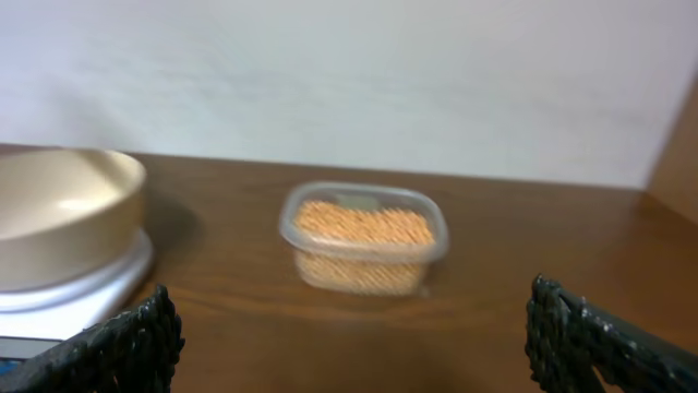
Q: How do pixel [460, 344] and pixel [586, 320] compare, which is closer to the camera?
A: Should be pixel [586, 320].
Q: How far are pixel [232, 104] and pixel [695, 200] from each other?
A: Around 29.3 inches.
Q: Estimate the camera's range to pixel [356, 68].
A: The depth is 21.6 inches.
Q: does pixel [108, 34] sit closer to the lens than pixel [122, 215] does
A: No.
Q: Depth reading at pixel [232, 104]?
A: That's 22.6 inches.
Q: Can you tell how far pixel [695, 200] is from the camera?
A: The camera is 21.5 inches from pixel [695, 200].
